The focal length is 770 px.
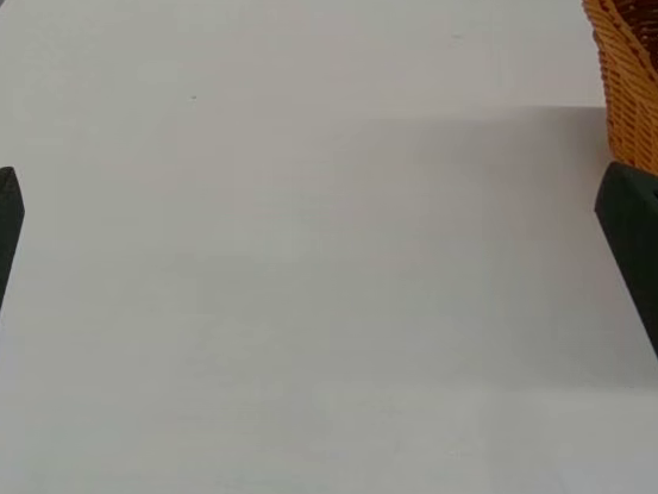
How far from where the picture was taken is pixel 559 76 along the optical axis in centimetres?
55.2

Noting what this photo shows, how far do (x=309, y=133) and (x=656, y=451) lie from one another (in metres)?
0.26

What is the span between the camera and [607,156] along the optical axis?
48.4cm

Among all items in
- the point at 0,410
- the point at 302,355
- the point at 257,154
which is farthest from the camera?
the point at 257,154

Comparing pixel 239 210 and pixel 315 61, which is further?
pixel 315 61

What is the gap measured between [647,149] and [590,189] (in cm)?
5.9

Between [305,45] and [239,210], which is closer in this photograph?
[239,210]

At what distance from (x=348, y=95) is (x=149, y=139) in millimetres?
138

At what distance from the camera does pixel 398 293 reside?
15.12 inches

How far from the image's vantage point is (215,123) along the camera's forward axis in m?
0.48

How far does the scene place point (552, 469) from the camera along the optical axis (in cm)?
32.0

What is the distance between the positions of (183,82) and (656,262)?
43.9 cm

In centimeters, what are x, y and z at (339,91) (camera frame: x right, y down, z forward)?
(0.6, -10.5, 51.7)

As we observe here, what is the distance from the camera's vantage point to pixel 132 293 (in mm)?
368

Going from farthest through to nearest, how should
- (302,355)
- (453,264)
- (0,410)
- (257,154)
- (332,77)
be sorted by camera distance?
(332,77) → (257,154) → (453,264) → (302,355) → (0,410)

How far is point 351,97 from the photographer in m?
0.51

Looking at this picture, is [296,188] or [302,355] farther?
[296,188]

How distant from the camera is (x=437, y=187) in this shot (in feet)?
1.47

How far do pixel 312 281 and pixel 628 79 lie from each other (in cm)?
19.1

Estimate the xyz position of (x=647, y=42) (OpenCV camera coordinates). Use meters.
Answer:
(0.196, -0.127, 0.488)

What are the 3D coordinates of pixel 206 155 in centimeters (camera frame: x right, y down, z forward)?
(-7.4, -5.5, 45.4)

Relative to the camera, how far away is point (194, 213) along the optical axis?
1.360 ft

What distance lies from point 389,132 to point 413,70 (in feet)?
0.26
